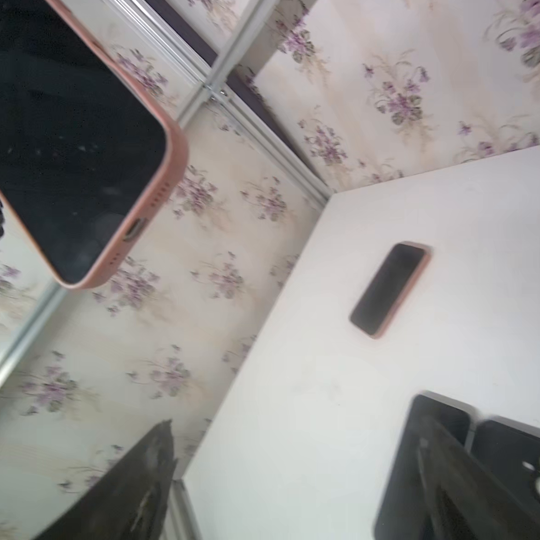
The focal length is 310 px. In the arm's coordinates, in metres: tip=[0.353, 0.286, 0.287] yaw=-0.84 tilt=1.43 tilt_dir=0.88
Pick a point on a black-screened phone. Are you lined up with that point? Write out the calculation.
Black-screened phone: at (50, 132)
Where the gripper would land if lowered vertically: below the image
Error right in the image ≈ -0.026 m
Error up in the image ≈ 0.084 m
Image right, in the arm's axes = (cos(yaw), sin(yaw)) = (cos(-0.84), sin(-0.84)) = (0.667, -0.745)
Image up, in the arm's axes = (-sin(yaw), cos(yaw)) = (0.745, 0.667)
Move = error right · image right + error up · image up = -0.026 · (0.667, -0.745) + 0.084 · (0.745, 0.667) = (0.045, 0.075) m
Goal = tip + move = (0.353, 0.286) + (0.045, 0.075) = (0.398, 0.361) m
Distance to move = √(0.045² + 0.075²) = 0.087 m
Lined up (within 0.02 m)? 0.087 ≥ 0.02, so no
